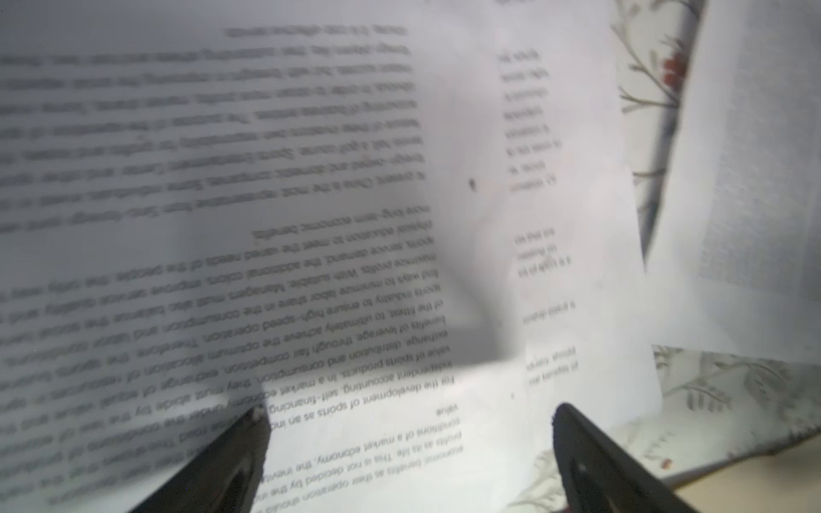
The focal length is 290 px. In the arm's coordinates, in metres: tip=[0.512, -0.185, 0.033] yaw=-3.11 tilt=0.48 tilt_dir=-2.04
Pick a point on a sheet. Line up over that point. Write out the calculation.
Sheet: at (731, 298)
Spot straight below the gripper: (399, 400)
Gap right in the image ~ 0.173 m
Gap up in the image ~ 0.029 m
Image right, in the arm's axes = (cos(yaw), sin(yaw)) = (cos(-3.11), sin(-3.11)) = (-1.000, -0.032)
Image up, in the arm's axes = (-sin(yaw), cos(yaw)) = (0.032, -1.000)
Move = gap right * image right + gap up * image up = 0.173 * (-1.000, -0.032) + 0.029 * (0.032, -1.000) = (-0.172, -0.035) m
Target = tip + move = (0.512, -0.185) + (-0.172, -0.035) = (0.340, -0.220) m
Length of the move = sqrt((-0.172)**2 + (-0.035)**2) = 0.176 m
Lined up to begin with (within 0.02 m)? 0.176 >= 0.02, so no
